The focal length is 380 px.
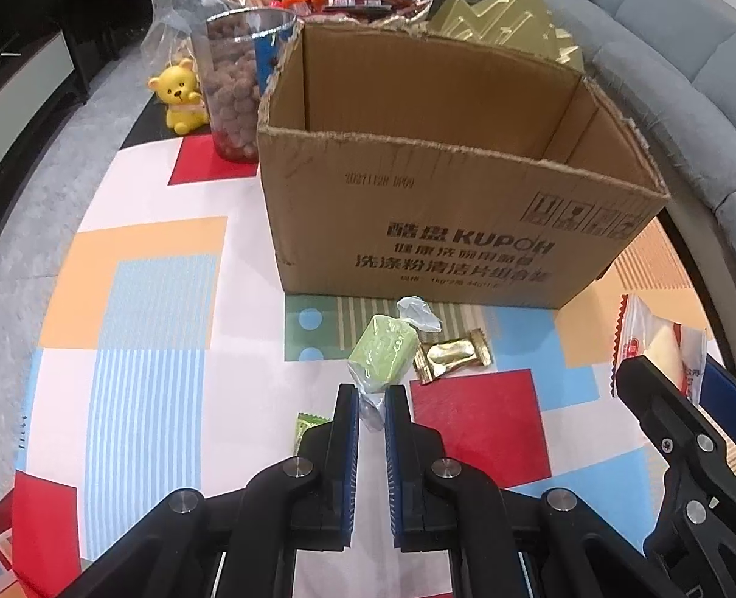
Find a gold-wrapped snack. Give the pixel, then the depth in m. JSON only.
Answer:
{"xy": [451, 356], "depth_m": 0.254}

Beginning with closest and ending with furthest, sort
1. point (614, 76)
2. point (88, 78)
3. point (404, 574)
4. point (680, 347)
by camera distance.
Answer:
point (680, 347) → point (404, 574) → point (614, 76) → point (88, 78)

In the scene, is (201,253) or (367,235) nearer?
(367,235)

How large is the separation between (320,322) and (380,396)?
0.156 m

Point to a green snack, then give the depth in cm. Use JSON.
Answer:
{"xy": [382, 353], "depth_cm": 12.3}

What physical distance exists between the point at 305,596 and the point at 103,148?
1353 mm

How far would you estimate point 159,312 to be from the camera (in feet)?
0.866

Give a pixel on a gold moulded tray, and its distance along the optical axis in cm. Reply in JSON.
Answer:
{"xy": [502, 27], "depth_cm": 28.8}

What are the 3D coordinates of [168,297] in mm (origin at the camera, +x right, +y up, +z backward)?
(-161, 2, -271)

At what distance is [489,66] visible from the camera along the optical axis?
241 mm

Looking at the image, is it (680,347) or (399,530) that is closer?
(399,530)

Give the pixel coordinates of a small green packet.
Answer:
[306, 423]

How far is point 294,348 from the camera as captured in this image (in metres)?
0.260

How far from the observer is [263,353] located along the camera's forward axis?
0.841 feet

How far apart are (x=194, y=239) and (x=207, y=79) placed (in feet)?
0.480

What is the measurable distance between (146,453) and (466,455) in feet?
0.724

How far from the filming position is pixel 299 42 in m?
0.211

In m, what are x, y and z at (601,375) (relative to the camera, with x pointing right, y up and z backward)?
(0.197, -0.064, -0.267)

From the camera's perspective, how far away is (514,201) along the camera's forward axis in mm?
177

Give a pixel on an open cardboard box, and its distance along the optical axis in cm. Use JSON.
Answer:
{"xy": [454, 229], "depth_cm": 20.1}

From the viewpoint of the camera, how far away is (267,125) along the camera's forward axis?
0.149 meters

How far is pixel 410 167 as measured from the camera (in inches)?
6.40
